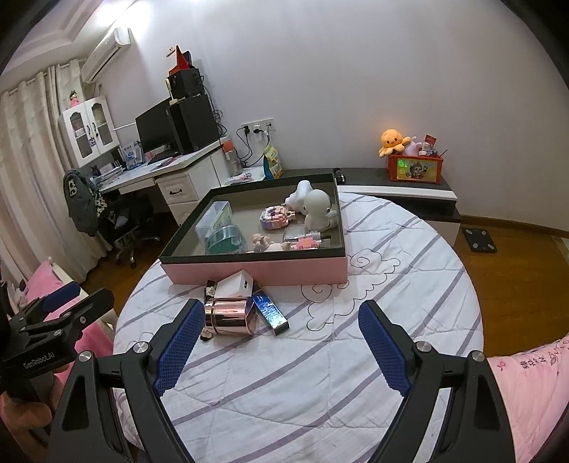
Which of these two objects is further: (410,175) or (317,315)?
(410,175)

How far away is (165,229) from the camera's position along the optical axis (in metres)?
2.029

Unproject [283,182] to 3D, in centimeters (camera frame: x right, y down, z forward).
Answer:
(0.7, -12.7, 43.7)

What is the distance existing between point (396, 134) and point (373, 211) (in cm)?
92.7

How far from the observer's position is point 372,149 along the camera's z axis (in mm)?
1198

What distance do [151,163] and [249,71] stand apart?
107.5cm

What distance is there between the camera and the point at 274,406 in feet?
0.548

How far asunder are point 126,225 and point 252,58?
159.5cm

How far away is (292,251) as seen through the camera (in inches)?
9.99

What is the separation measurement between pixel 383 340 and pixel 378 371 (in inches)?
5.25

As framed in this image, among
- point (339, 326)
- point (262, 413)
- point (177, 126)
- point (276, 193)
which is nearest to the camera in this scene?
point (262, 413)

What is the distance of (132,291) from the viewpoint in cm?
140.8

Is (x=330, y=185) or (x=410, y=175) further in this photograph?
(x=410, y=175)

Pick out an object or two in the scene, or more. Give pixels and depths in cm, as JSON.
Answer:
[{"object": "white box", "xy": [236, 285], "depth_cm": 26.4}, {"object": "rose-gold cylinder", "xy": [227, 316], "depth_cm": 22.4}, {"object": "blue foil packet", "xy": [271, 313], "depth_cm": 24.4}, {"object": "pink tray", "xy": [256, 272], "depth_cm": 28.1}]

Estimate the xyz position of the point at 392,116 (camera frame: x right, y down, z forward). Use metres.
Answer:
(0.669, -0.758, 1.020)

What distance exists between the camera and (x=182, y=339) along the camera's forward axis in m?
0.083

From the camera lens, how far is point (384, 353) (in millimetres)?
77

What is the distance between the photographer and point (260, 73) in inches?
42.41
